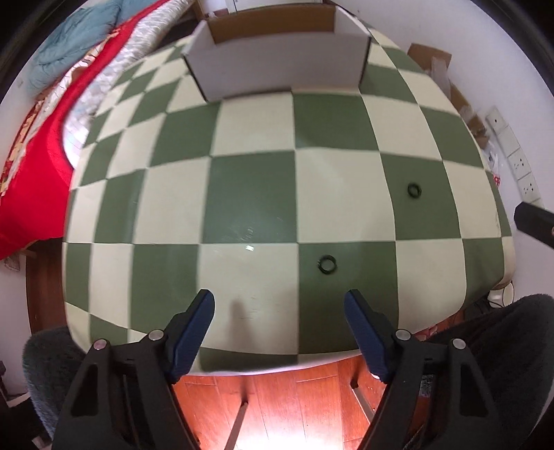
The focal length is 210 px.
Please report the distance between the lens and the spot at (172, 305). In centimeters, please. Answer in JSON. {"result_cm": 15.1}
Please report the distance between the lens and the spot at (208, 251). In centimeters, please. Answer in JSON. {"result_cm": 15.8}
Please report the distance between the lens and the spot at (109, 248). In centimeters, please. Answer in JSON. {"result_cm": 16.9}
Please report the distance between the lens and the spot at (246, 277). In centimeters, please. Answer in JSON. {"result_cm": 15.1}
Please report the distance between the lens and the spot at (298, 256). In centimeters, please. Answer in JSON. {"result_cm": 15.1}
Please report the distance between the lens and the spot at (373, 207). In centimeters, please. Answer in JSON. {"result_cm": 15.3}
